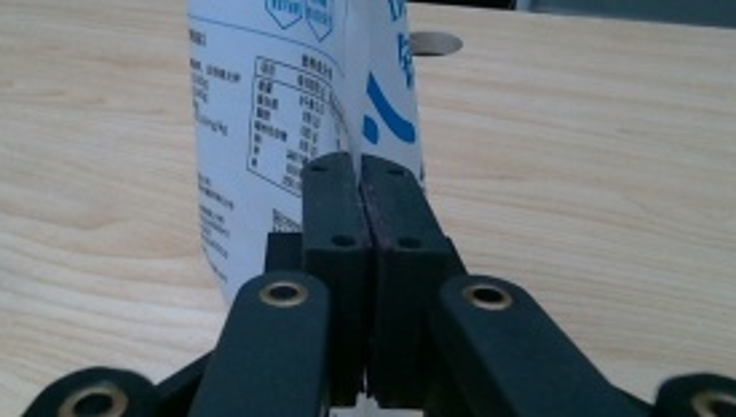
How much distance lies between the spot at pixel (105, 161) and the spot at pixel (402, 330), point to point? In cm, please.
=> 26.5 cm
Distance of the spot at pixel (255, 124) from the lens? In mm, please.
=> Roughly 145 mm from the viewpoint.
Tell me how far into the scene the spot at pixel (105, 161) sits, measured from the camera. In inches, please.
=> About 11.8 in from the camera.
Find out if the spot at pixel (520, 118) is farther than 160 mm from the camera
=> Yes
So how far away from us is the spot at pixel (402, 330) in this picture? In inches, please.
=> 3.2 in, roughly.
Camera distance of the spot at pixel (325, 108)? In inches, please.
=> 5.1 in from the camera.
